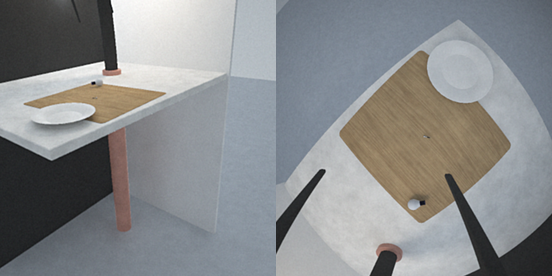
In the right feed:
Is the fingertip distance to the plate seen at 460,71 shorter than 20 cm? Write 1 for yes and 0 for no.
0
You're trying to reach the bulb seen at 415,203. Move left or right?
Right.
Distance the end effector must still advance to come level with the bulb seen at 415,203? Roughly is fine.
6 in.
